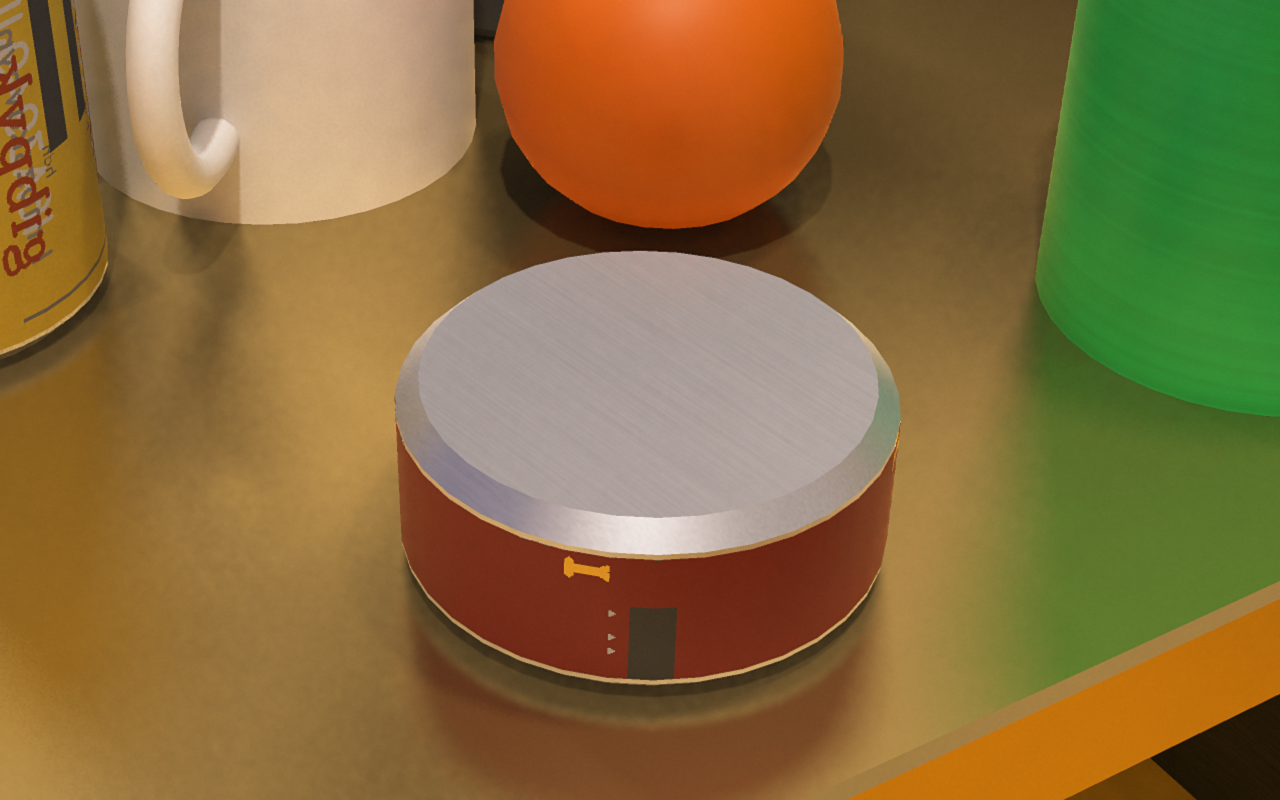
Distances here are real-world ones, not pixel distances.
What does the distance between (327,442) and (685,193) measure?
0.297 feet

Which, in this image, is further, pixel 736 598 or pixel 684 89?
pixel 684 89

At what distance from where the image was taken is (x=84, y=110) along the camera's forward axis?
1.384 feet

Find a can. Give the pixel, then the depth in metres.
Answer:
[645, 466], 0.344 metres

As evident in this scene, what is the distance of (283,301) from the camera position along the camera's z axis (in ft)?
1.452

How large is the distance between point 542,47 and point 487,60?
9.9cm

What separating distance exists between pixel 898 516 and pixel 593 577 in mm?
77

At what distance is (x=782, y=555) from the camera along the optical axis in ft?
1.116

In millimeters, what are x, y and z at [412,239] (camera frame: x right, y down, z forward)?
(-48, -34, 463)

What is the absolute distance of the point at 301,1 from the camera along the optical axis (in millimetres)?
438

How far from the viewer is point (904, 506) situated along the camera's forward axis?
1.292ft

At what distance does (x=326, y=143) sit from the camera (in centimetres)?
45.8

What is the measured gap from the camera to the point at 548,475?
0.342 m

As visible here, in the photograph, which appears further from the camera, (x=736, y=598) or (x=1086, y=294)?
(x=1086, y=294)

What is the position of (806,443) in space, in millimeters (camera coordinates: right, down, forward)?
(27, 7, 350)

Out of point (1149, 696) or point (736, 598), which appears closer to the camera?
point (736, 598)

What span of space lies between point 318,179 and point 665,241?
75 mm

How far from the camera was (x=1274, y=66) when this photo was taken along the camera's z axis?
37.9cm
